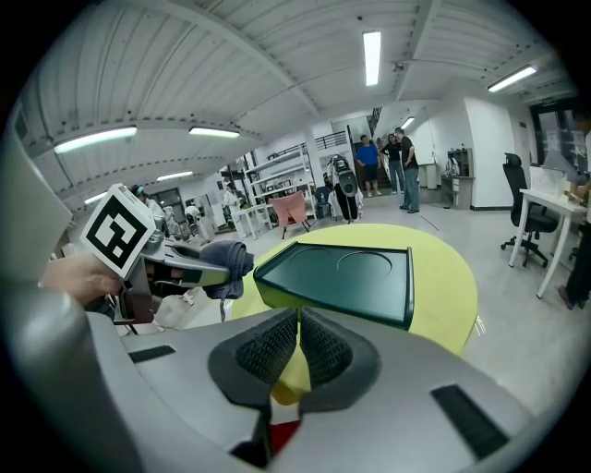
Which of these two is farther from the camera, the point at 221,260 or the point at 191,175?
the point at 191,175

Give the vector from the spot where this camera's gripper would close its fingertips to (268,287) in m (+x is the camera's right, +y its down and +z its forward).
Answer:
(-0.047, 0.029, 0.121)

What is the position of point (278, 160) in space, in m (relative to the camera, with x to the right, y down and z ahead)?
(-0.601, -2.185, 3.522)

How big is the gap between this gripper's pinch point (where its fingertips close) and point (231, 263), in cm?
14.4

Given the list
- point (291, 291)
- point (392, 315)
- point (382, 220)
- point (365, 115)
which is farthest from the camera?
point (365, 115)

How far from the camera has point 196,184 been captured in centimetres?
506.1

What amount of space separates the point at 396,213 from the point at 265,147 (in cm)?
531.5

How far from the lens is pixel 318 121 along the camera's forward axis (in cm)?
309.1

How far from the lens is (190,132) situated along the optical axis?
1.82 metres

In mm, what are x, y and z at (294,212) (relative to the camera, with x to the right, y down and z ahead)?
(-116, -504, 2601)

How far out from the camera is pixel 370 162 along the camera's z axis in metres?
3.15

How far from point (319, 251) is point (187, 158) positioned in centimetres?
534.2

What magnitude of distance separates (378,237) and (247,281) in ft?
1.45

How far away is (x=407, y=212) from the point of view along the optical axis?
2580mm

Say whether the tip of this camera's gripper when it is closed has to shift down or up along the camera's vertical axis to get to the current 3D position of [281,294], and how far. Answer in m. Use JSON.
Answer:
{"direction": "down", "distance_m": 0.032}

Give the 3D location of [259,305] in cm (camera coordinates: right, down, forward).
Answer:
(-8.8, 14.1, 27.8)

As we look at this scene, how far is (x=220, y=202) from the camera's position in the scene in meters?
5.98

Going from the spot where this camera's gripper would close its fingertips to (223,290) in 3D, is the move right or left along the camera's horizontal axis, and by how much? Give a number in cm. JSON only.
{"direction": "left", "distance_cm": 10.9}

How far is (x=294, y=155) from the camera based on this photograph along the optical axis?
3.41 m

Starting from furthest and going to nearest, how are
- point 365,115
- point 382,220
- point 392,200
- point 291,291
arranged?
point 365,115, point 392,200, point 382,220, point 291,291

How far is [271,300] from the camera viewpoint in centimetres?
24.5

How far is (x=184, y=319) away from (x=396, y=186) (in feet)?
17.09

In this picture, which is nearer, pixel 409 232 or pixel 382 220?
pixel 409 232

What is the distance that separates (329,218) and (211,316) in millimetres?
3164

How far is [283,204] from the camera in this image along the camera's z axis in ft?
8.34

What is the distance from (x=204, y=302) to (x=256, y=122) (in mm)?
4096

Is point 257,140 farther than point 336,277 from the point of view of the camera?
Yes
